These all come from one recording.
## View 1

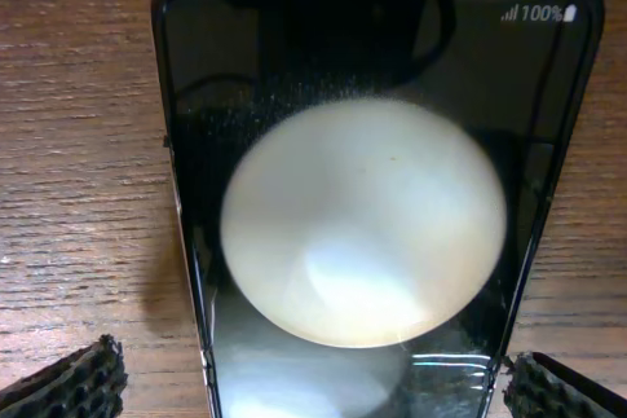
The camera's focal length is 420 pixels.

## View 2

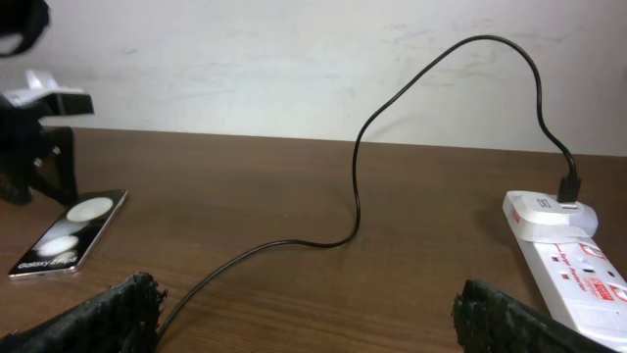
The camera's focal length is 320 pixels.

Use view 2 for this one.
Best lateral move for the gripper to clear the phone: right.
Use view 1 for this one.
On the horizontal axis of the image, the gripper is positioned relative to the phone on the left.
